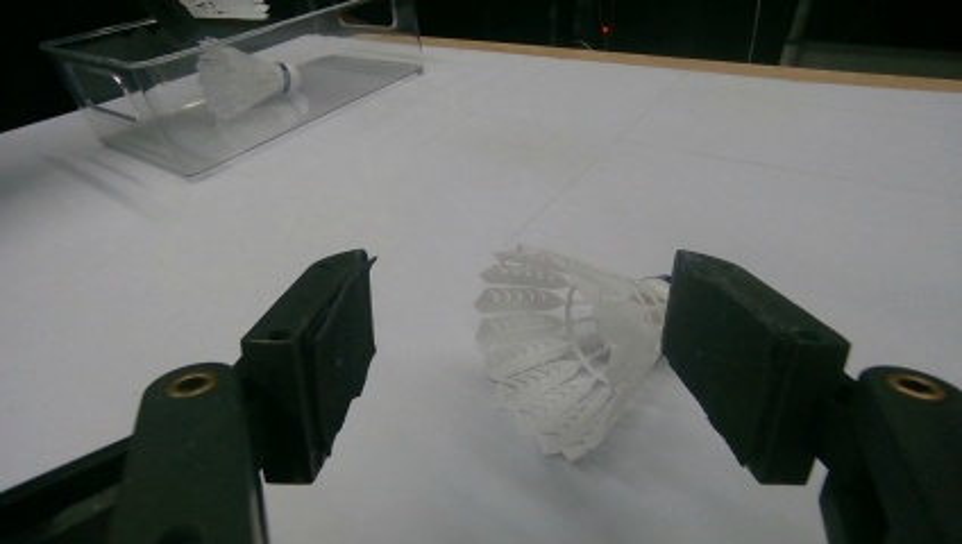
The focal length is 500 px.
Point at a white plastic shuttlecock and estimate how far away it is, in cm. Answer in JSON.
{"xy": [570, 332], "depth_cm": 18.3}
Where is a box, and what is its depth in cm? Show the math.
Location: (348, 41)
Edge pixels: (84, 113), (421, 52)
Span in the image = sqrt((421 - 84)^2 + (113 - 52)^2) = 342 px
Physical span ≈ 27.5 cm
Distance from the camera = focal length * physical span / span in the image = 500 * 27.5 / 342 = 40.2 cm
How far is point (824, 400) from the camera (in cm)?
7.0
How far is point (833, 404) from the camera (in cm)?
6.8
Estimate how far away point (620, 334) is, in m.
0.117
